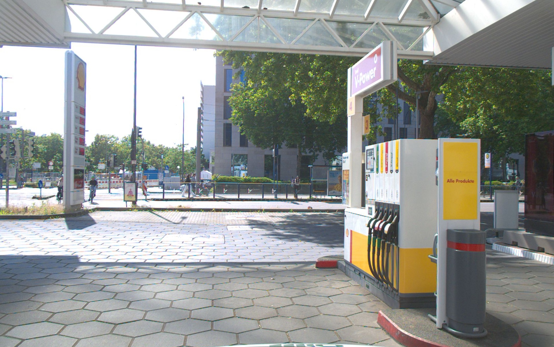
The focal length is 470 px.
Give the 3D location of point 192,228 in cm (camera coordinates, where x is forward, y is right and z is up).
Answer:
(1476, -284, -172)

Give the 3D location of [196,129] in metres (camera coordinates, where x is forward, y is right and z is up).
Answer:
(40.25, -7.31, 3.38)

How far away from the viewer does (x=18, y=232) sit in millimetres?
12426

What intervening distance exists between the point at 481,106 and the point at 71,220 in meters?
24.9

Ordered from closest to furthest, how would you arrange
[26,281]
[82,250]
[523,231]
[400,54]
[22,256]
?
[400,54] < [26,281] < [22,256] < [82,250] < [523,231]

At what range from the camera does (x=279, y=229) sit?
14.7 m

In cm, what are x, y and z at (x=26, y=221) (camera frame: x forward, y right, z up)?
(1508, -825, -158)

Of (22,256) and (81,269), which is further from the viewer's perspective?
(22,256)

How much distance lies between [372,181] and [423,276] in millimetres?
1510

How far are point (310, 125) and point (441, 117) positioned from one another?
760 inches

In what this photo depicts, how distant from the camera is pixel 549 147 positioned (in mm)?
9676

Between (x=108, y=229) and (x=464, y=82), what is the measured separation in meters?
24.7

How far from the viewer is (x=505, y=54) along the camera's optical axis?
44.0 feet

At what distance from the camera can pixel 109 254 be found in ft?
30.0

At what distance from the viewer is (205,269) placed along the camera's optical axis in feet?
26.0

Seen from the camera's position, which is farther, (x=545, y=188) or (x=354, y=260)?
(x=545, y=188)

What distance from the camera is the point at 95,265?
802 centimetres

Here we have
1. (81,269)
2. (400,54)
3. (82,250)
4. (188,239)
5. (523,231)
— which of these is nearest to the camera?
(400,54)

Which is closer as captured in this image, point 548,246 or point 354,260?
point 354,260

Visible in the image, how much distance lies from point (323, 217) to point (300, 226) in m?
2.70

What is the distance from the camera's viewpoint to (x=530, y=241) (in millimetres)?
9755

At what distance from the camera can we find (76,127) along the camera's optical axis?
738 inches

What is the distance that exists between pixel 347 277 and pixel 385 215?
5.75ft
